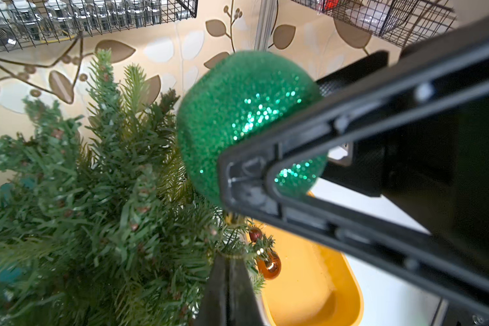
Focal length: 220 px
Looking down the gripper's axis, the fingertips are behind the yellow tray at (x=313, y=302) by 16.4 cm.
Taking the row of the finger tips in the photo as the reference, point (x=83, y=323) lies below it.
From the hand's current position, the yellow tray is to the right.
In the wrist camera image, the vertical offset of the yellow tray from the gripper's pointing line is 33.0 cm down.
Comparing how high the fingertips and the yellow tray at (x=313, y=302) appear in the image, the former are higher.
